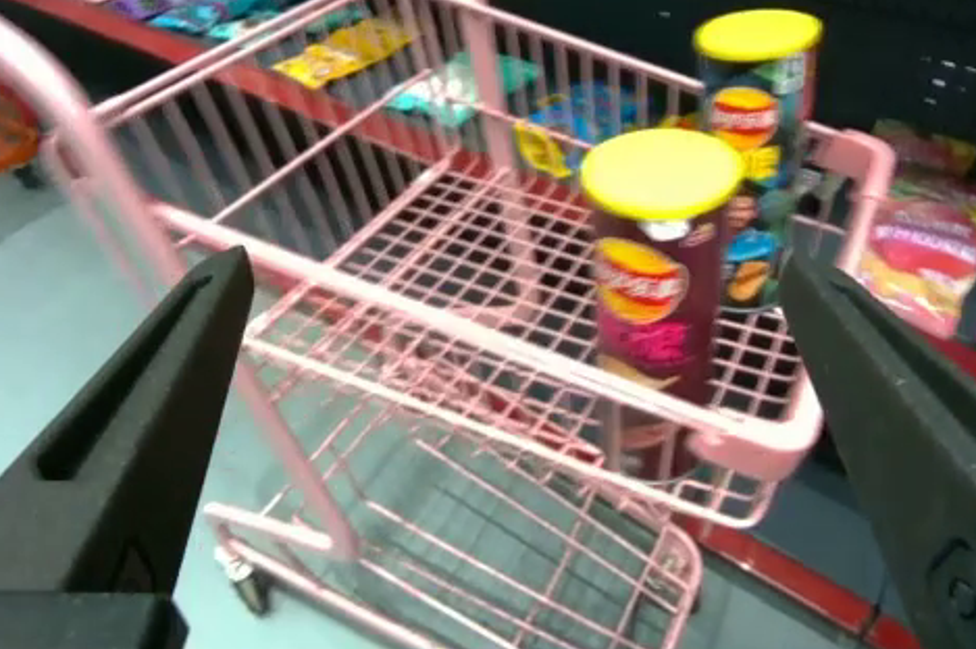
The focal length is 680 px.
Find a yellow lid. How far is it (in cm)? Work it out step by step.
Location: (662, 175)
Edges: (581, 174), (741, 174)
Size in the image = 741 - 581 = 160 px
Physical size ≈ 6.8 cm
Depth = focal length · physical size / size in the image = 680 · 6.8 / 160 = 28.9 cm
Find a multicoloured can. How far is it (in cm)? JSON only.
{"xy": [754, 44], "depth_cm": 40.5}
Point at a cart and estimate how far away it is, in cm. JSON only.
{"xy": [454, 521], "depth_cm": 104.5}
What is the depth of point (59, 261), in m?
1.551
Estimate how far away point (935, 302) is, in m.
0.653
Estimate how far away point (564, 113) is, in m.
0.865
